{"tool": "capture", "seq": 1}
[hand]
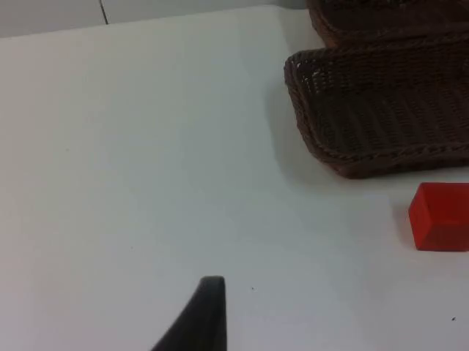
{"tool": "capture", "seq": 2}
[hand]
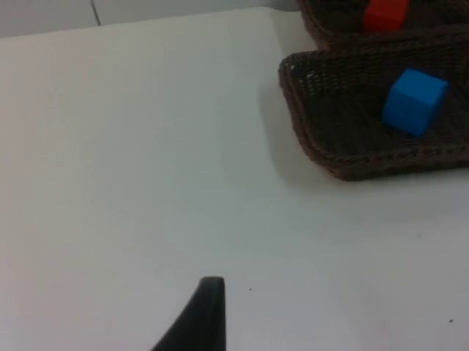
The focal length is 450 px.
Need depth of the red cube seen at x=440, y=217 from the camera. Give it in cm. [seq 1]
41.1 cm
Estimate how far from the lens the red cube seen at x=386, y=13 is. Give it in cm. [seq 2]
60.1 cm
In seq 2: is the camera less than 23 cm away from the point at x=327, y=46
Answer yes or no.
No
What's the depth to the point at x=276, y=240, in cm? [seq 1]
45.9 cm
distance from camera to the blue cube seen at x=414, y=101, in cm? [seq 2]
50.0 cm
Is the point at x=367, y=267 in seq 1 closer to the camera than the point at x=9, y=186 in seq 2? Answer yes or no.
Yes
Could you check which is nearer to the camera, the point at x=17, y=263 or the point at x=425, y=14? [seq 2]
The point at x=17, y=263
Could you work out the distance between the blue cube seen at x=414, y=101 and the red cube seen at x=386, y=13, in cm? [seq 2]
16.9 cm
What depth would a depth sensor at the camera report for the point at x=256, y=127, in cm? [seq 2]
56.8 cm
